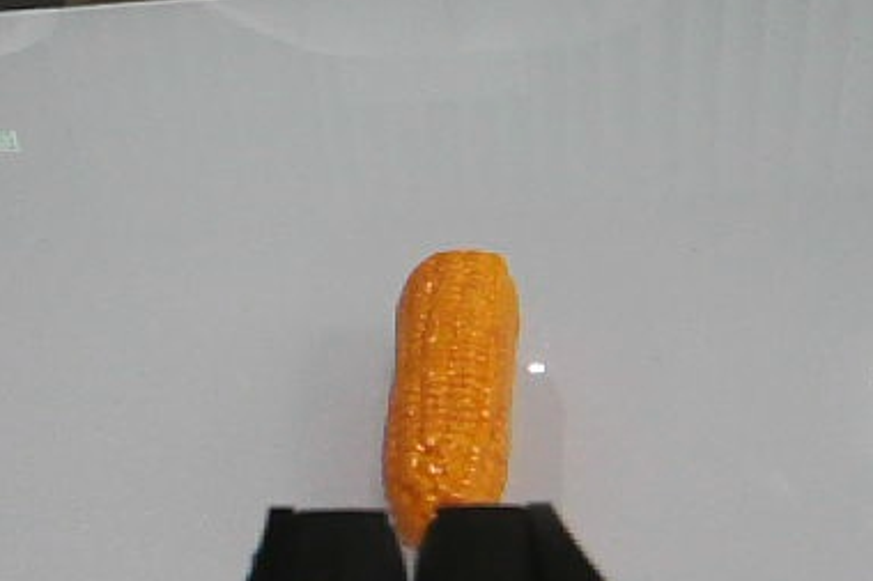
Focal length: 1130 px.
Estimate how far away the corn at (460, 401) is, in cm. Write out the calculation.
Actual size ≈ 4.0 cm
Endpoints: (388, 395), (514, 406)
Apparent size = √((514 − 388)² + (406 − 395)²) = 126 px
Distance from the camera = focal length × actual size ÷ apparent size = 1130 × 4.0 ÷ 126 = 35.9 cm
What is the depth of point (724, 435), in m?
0.380
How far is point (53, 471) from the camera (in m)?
0.396
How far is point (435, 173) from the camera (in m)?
0.572
